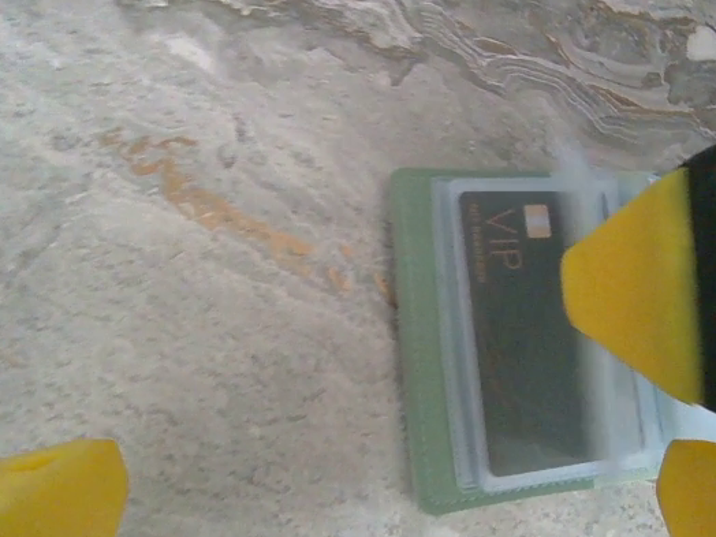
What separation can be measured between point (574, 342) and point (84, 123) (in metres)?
0.165

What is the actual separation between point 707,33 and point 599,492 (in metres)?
0.187

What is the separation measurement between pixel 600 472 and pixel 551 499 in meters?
0.017

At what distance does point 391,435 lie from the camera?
0.160 metres

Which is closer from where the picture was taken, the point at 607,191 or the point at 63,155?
the point at 63,155

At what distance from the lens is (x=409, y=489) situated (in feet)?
0.518

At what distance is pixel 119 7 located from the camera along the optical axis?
17.6 centimetres

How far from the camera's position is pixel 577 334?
0.539 ft

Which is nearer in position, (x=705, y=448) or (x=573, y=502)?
(x=705, y=448)

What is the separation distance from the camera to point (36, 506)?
7.4 centimetres

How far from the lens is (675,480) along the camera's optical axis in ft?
0.283

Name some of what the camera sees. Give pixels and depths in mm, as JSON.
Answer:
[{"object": "card holder", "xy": [414, 350], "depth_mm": 161}, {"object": "dark credit card", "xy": [529, 342], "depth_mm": 161}]

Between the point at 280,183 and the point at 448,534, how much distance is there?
0.389 ft

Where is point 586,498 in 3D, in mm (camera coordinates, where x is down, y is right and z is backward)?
(73, 72, -165)

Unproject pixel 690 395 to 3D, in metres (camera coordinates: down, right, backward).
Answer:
(0.019, 0.049, -0.075)

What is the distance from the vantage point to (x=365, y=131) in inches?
7.08

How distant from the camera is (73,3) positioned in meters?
0.174

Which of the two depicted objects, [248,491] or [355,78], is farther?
[355,78]
